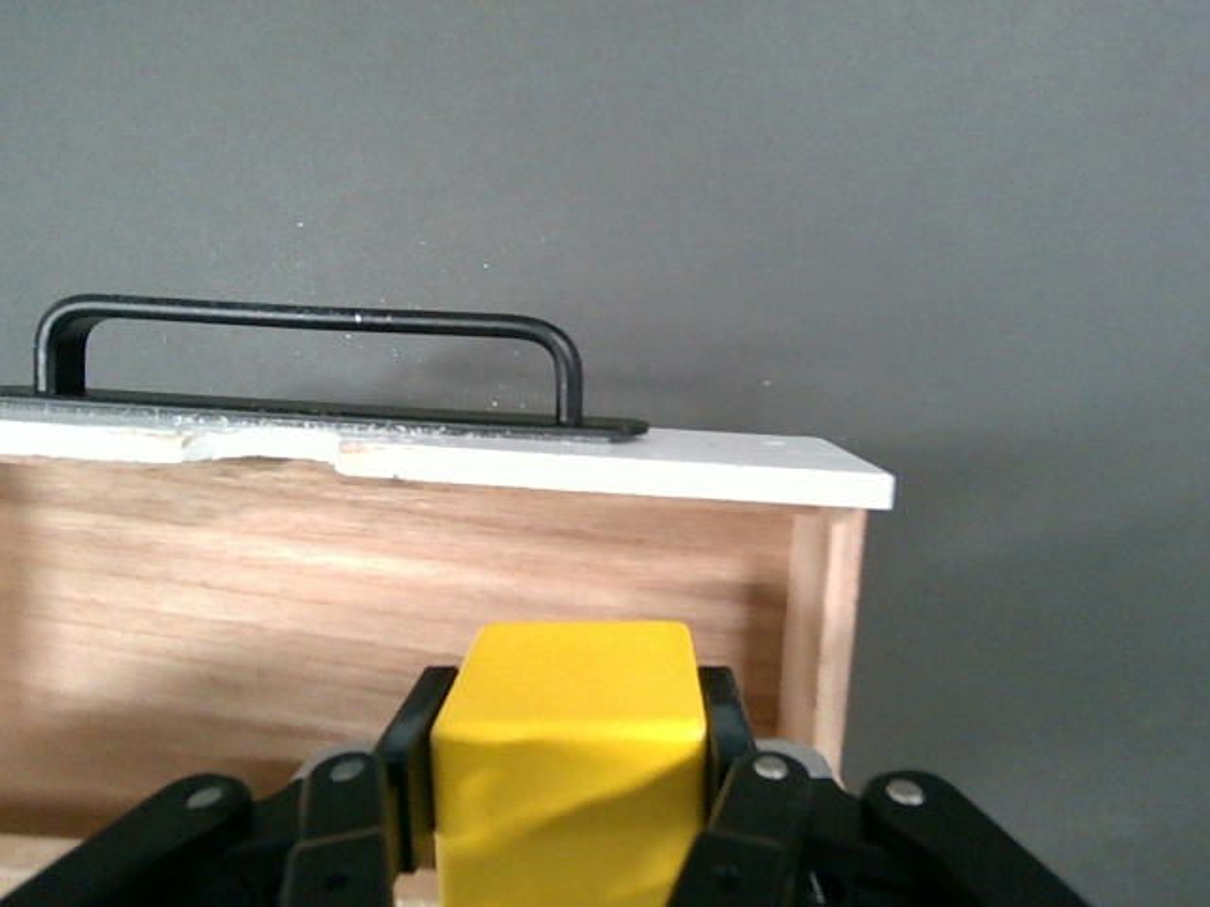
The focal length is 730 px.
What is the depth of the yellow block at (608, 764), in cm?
12.4
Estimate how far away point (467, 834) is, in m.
0.125
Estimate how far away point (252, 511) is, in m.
0.254
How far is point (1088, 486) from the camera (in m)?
0.366
